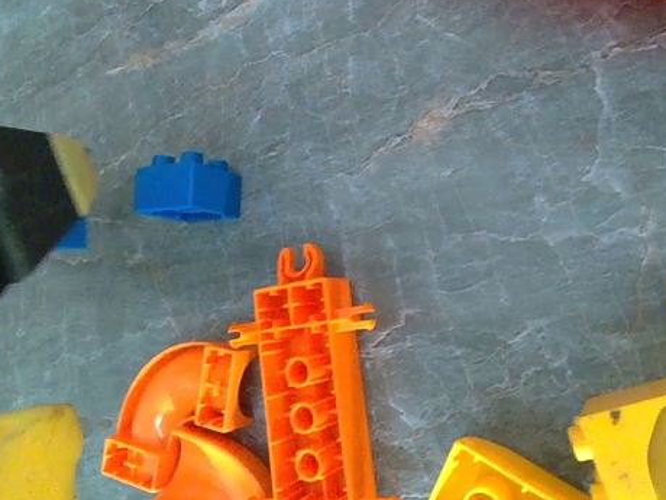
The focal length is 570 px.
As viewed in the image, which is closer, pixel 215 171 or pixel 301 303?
pixel 301 303

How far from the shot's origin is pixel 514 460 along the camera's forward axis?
0.179m

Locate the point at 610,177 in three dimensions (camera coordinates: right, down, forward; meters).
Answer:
(0.092, -0.024, 0.181)

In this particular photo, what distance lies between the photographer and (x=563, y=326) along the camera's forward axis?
7.29 inches

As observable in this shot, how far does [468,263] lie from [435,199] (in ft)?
0.089

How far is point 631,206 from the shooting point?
17.7 cm

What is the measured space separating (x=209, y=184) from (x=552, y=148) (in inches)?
5.28

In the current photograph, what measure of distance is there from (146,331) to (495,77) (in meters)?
0.193

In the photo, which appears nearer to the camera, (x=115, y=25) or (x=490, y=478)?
(x=490, y=478)

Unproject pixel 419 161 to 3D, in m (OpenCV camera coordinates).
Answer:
(0.033, -0.034, 0.214)

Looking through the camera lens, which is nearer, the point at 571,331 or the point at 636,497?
the point at 636,497

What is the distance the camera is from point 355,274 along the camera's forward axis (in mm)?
224

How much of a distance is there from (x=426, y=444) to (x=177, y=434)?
0.336ft

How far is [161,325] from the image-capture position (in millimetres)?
270

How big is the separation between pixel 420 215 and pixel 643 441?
104mm

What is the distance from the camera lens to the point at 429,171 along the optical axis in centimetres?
21.2

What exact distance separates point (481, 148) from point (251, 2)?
13.4 centimetres

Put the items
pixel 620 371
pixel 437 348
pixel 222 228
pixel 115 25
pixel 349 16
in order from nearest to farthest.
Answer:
1. pixel 620 371
2. pixel 437 348
3. pixel 349 16
4. pixel 222 228
5. pixel 115 25

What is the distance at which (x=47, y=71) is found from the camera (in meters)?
0.328

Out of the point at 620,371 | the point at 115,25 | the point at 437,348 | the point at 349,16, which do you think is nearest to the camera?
the point at 620,371

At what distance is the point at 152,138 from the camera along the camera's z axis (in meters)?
0.283

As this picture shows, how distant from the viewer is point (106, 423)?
0.282 metres

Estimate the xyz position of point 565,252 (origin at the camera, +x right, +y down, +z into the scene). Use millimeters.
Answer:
(78, 1, 186)
